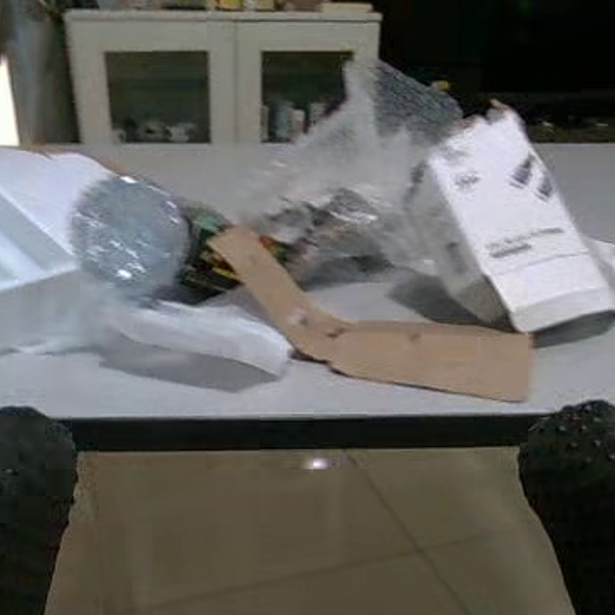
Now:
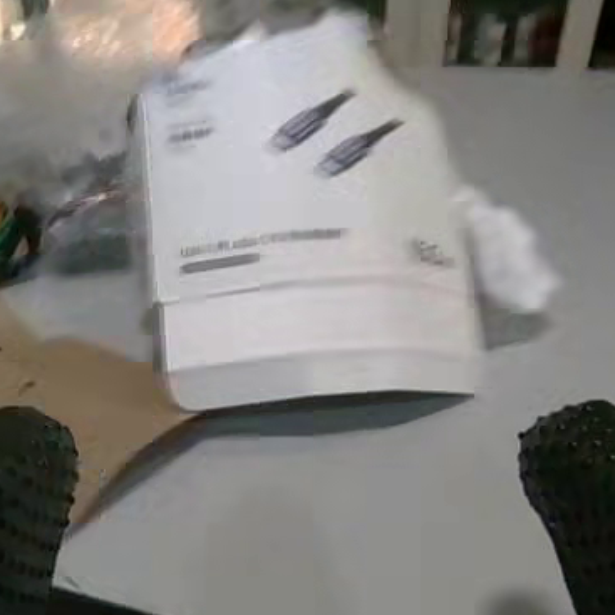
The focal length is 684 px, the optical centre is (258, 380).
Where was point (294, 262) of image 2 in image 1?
[548, 246]
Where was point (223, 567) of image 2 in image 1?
[607, 393]
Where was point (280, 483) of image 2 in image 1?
[587, 360]
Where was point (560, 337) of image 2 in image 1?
out of view
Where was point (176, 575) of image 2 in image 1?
[593, 400]
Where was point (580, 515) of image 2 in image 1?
on the gripper
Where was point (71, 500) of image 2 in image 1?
on the gripper
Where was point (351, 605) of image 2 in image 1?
out of view
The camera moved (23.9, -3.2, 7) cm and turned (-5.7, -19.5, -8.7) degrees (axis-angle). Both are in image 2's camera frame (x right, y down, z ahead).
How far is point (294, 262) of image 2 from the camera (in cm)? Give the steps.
Match in image 1: (548, 246)
Lens distortion: small
Corrected for the turn = (548, 246) rotated by (5.7, 19.5, 8.7) degrees = (928, 209)
Parallax in x = 928 - 294 = 634 px
Pixels from centre = 928 - 258 = 670 px
Depth = (focal length * move right - pixels from centre * move ahead) / parallax = (684 * 23.9 - 670 * 7) / 634 = (16347.6 - 4690) / 634 = 11657.6 / 634 = 18.4 cm
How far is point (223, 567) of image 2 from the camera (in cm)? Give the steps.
Match in image 1: (607, 393)
Lens distortion: small
Corrected for the turn = (607, 393) rotated by (5.7, 19.5, 8.7) degrees = (975, 408)
Parallax in x = 975 - 223 = 752 px
Pixels from centre = 975 - 258 = 717 px
Depth = (focal length * move right - pixels from centre * move ahead) / parallax = (684 * 23.9 - 717 * 7) / 752 = (16347.6 - 5019) / 752 = 11328.6 / 752 = 15.1 cm
